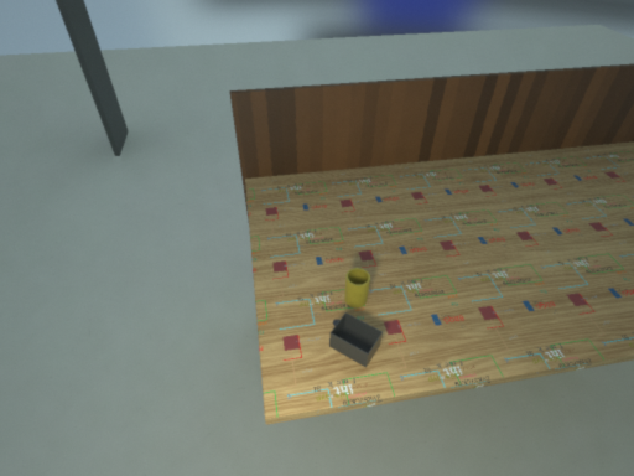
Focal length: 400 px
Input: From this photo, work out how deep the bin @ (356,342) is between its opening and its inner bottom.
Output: 5.0 centimeters.
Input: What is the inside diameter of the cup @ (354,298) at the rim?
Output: 4.7 centimeters.
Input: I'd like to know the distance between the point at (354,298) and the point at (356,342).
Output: 10.3 centimeters.
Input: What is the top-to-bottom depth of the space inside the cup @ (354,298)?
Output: 7.7 centimeters.
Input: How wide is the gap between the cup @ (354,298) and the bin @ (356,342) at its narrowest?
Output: 5.7 centimeters.
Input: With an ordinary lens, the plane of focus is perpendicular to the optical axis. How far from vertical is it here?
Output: 43°.
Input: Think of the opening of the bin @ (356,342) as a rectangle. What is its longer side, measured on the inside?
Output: 8.9 centimeters.
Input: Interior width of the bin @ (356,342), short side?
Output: 6.1 centimeters.
